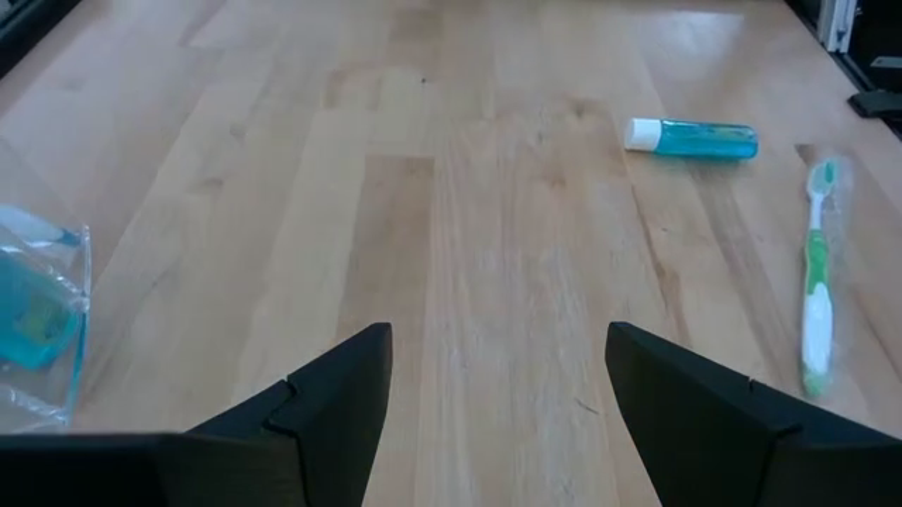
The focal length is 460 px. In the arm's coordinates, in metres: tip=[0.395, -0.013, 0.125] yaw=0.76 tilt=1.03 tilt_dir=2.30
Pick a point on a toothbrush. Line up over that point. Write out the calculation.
Toothbrush: pixel (822, 178)
Where the gripper would land: (464, 471)
Offset right in the image ≈ 0.253 m
Offset up in the image ≈ 0.187 m
Image right, in the arm's axes = (cos(yaw), sin(yaw)) = (cos(0.76), sin(0.76)) = (0.725, 0.689)
Image up, in the arm's axes = (-sin(yaw), cos(yaw)) = (-0.689, 0.725)
Move = offset right × image right + offset up × image up = 0.253 × (0.725, 0.689) + 0.187 × (-0.689, 0.725) = (0.055, 0.310) m
Target = tip + move = (0.395, -0.013) + (0.055, 0.310) = (0.450, 0.297) m
Length of the move = √(0.055² + 0.310²) = 0.315 m
Lined up before moving (within 0.02 m)? 0.315 ≥ 0.02, so no
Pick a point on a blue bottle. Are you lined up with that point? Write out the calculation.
Blue bottle: pixel (678, 138)
Where the gripper would land: (464, 471)
Offset right in the image ≈ 0.156 m
Offset up in the image ≈ 0.217 m
Image right, in the arm's axes = (cos(yaw), sin(yaw)) = (cos(0.76), sin(0.76)) = (0.725, 0.689)
Image up, in the arm's axes = (-sin(yaw), cos(yaw)) = (-0.689, 0.725)
Move = offset right × image right + offset up × image up = 0.156 × (0.725, 0.689) + 0.217 × (-0.689, 0.725) = (-0.036, 0.265) m
Target = tip + move = (0.395, -0.013) + (-0.036, 0.265) = (0.359, 0.252) m
Length of the move = √((-0.036)² + 0.265²) = 0.267 m
Lined up (within 0.02 m)? 0.267 ≥ 0.02, so no
